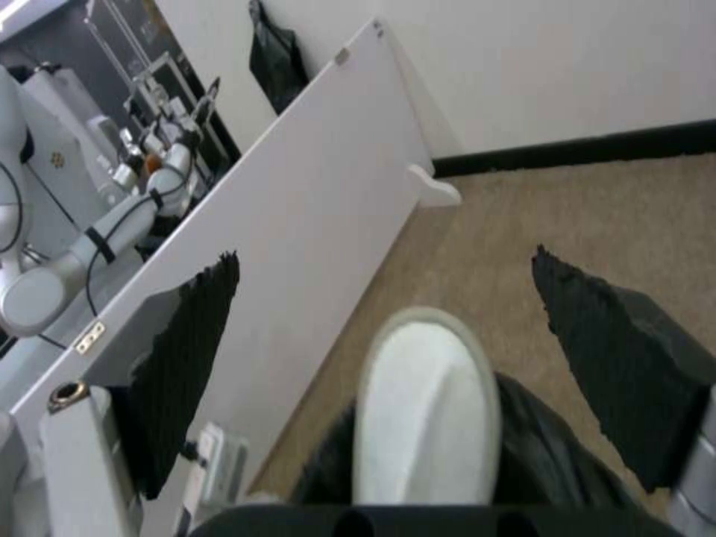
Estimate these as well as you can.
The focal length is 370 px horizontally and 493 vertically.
<question>Could you check which is nearer to the camera, point (506,279) or point (608,374)? Tell me briefly.</question>
<answer>It's point (608,374).</answer>
<question>Point (412,73) is how far from the camera? Tell me briefly.</question>
<answer>Around 1024 millimeters.</answer>
<question>Please compare point (229,244) and point (45,362) and say which is nearer to the camera. Tell me briefly.</question>
<answer>I'd say point (229,244).</answer>
<question>Is point (162,88) or is point (441,250) the farther one from the camera? Tell me briefly.</question>
<answer>Point (162,88) is the farther one.</answer>
<question>Tell me how far it is between point (162,88) and point (412,73). Tell me briefly.</question>
<answer>They're about 2048 millimeters apart.</answer>
